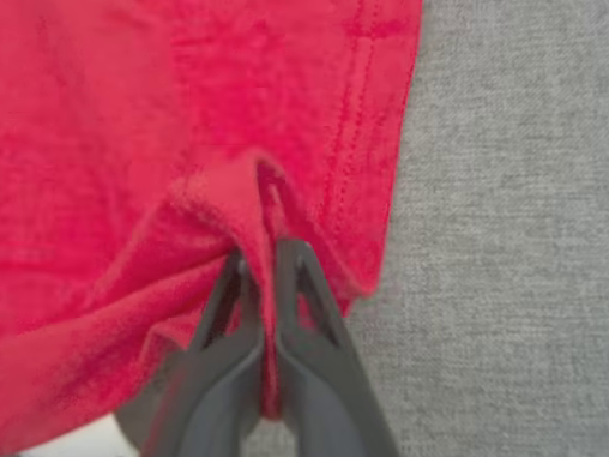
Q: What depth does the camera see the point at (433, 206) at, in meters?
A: ~0.152 m
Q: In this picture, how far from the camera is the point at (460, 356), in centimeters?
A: ~14.2 cm
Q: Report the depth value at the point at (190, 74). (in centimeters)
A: ~17.2 cm
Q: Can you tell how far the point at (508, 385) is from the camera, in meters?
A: ~0.139 m
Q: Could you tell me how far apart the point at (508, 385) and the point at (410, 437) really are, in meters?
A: ~0.025 m
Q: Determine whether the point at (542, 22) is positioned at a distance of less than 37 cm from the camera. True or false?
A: true
